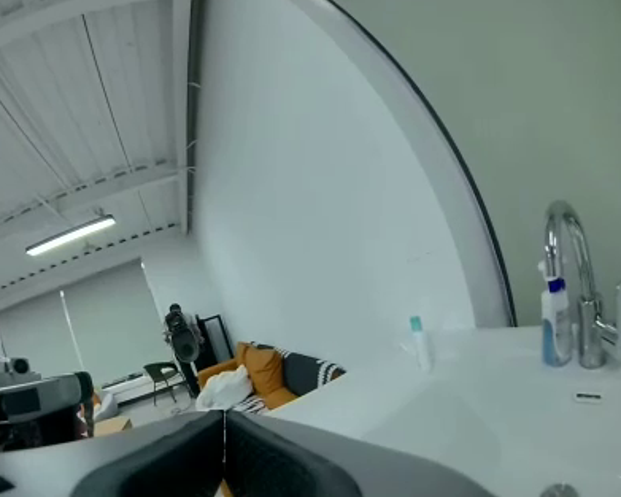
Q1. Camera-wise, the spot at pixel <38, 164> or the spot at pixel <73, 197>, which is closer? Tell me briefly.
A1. The spot at pixel <38, 164> is the nearer one.

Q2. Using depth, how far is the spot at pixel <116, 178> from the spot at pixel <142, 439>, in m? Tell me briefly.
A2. It's about 2.89m.

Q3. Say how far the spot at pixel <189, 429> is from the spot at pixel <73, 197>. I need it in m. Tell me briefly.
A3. Roughly 2.97m in a straight line.

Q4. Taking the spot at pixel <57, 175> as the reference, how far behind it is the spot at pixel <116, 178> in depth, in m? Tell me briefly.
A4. The spot at pixel <116, 178> sits 0.60m further back.

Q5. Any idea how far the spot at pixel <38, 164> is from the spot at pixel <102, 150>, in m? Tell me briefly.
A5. They're about 0.58m apart.

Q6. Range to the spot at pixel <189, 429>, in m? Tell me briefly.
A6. About 0.07m from the camera.

